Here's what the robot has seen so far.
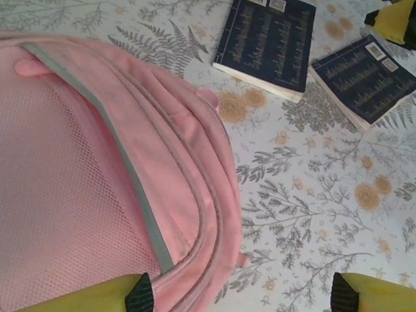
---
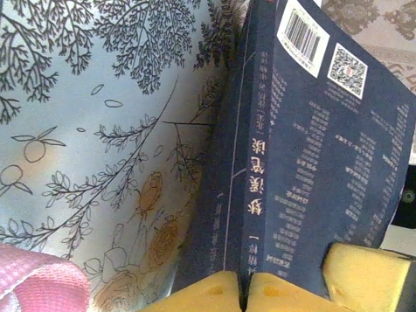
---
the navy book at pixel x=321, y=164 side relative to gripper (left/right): right
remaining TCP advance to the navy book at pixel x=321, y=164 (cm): 7.6
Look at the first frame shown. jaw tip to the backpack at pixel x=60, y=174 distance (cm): 18.6
